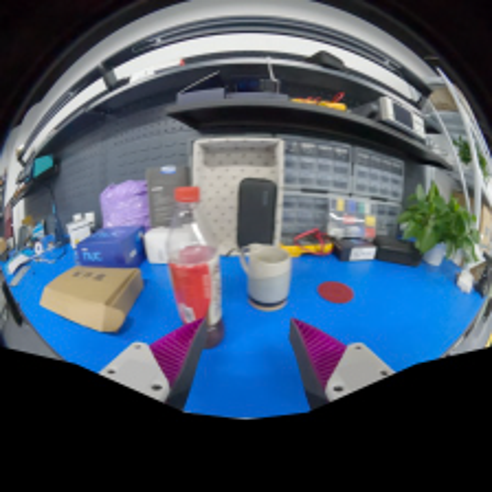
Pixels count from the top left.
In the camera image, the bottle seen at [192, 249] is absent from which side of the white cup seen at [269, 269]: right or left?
right
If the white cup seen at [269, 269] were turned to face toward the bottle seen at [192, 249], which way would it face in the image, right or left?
left
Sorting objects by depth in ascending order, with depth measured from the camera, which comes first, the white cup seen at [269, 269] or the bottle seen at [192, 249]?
the bottle
